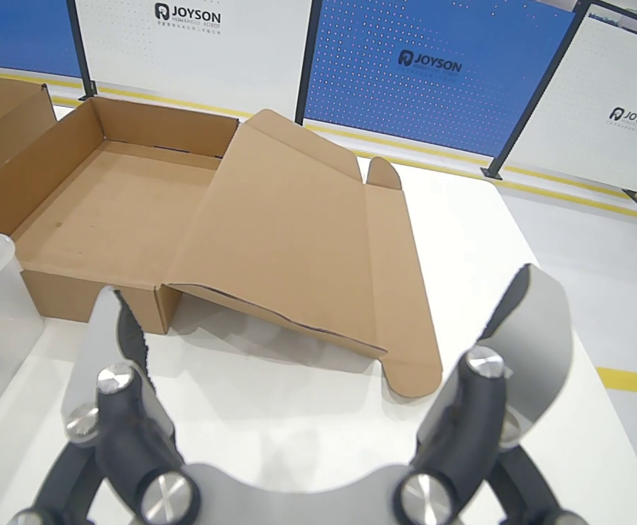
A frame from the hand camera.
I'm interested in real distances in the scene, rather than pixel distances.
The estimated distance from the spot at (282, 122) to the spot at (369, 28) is 1.89 m.
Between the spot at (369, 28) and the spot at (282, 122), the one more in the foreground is the spot at (282, 122).
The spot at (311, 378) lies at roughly 0.30 m from the camera.
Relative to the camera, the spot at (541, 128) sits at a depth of 2.28 m.
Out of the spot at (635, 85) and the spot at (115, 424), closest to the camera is the spot at (115, 424).
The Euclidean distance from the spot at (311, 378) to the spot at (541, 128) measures 2.66 m.
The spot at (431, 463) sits 0.07 m from the camera.
